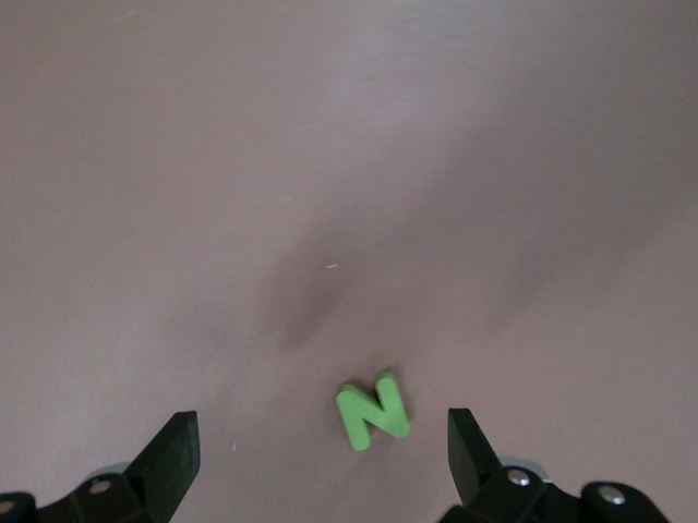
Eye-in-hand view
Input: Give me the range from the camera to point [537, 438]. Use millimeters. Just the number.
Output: 218
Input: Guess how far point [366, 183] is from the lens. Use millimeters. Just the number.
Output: 202
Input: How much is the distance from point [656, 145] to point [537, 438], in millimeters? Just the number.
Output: 158
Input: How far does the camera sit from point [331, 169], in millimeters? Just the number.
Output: 200
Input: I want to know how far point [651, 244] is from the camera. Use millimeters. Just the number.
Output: 208
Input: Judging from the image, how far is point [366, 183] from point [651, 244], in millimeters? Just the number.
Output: 145
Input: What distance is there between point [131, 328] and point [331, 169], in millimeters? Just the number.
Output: 125
